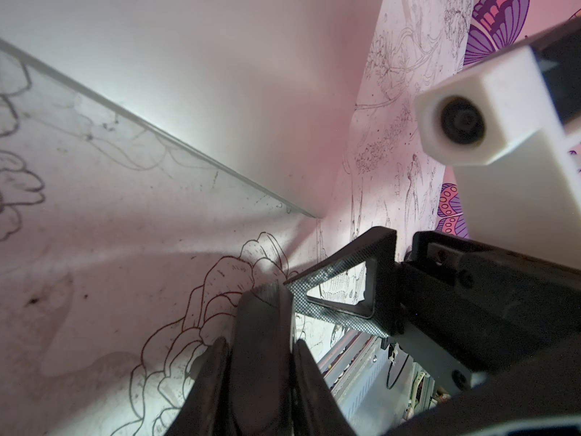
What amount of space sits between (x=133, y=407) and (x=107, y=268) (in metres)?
0.055

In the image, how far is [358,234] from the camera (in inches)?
9.61

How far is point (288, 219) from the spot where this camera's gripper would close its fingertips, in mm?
71

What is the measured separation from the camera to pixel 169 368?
0.098 meters

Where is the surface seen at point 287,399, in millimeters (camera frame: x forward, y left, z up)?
(78, 1, -53)

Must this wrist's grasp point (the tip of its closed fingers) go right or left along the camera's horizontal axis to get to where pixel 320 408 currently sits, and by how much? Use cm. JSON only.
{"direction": "right", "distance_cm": 1.9}

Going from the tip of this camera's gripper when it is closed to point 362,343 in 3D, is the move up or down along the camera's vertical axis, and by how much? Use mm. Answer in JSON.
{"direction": "down", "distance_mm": 96}

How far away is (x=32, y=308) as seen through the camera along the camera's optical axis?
0.195ft

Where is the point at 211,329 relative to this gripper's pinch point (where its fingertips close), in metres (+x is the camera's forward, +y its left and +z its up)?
(0.018, 0.026, -0.001)

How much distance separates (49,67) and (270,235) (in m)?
0.105

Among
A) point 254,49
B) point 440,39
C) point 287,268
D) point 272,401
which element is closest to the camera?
point 272,401

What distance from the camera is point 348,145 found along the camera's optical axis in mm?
195

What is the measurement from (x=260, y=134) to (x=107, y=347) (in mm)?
98

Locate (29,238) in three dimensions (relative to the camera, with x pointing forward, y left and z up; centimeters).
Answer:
(5.6, 6.8, -0.5)

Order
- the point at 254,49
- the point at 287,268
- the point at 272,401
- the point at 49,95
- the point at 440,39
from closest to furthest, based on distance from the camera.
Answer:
the point at 49,95 < the point at 272,401 < the point at 254,49 < the point at 287,268 < the point at 440,39

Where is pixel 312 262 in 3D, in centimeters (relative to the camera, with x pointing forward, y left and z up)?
(18.0, -1.4, -3.0)

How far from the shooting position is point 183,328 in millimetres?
101

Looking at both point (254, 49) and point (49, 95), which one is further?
point (254, 49)

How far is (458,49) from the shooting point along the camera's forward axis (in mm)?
498

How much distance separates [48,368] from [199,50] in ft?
0.347

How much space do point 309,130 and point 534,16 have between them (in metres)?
0.702

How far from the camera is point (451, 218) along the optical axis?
67.1cm

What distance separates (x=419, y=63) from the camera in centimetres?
31.3

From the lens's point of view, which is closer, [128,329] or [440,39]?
[128,329]

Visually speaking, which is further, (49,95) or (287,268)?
(287,268)

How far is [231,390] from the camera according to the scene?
0.253ft

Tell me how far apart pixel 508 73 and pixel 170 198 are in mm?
122
